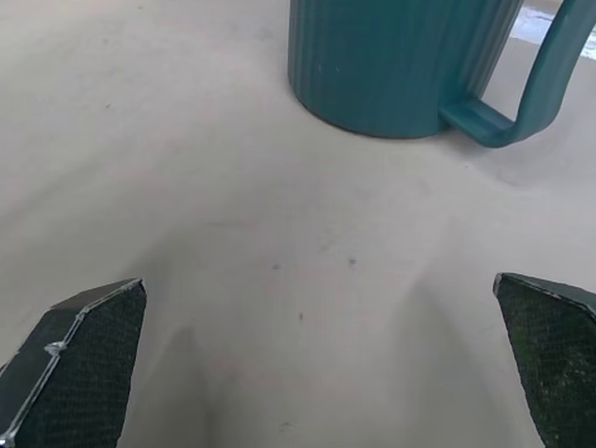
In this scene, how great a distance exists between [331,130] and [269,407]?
0.099m

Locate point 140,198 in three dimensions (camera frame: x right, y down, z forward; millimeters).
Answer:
(-45, -7, 139)

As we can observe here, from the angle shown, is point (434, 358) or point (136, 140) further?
point (136, 140)

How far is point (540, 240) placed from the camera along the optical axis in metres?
0.141

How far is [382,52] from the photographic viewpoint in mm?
147

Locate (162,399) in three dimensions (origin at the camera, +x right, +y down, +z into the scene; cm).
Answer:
(-2.8, 3.7, 10.0)

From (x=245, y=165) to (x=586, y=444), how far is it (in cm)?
11.2

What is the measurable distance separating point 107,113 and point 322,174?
0.075m

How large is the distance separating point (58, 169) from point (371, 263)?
0.313 feet

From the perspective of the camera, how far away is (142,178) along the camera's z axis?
145 millimetres

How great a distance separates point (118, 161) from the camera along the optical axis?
149 mm

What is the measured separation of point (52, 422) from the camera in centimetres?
6.0

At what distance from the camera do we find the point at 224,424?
3.88 inches

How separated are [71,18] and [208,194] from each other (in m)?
0.125

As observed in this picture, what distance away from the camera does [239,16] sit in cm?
22.0

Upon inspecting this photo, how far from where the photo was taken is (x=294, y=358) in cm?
11.0

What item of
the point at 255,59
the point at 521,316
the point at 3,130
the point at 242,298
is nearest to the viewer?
the point at 521,316

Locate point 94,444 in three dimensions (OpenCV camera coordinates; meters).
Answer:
(-0.030, 0.032, 0.070)

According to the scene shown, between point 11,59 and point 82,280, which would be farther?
point 11,59

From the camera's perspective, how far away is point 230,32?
21.0cm

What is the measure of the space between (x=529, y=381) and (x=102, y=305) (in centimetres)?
7.5

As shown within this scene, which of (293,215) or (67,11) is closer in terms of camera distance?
(293,215)

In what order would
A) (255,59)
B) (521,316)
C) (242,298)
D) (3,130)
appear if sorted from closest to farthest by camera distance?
1. (521,316)
2. (242,298)
3. (3,130)
4. (255,59)
